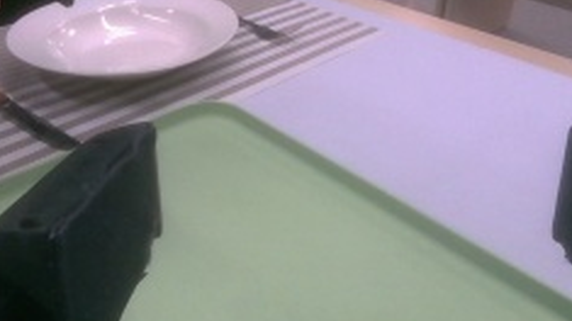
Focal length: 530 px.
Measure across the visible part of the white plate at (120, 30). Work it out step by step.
Physical size ≈ 21.1 cm
Edges: (5, 41), (239, 26)
Size in pixels = √((239 - 5)² + (41 - 26)²) = 234 px
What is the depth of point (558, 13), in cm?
116.4
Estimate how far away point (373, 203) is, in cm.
36.0
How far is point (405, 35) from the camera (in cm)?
61.0
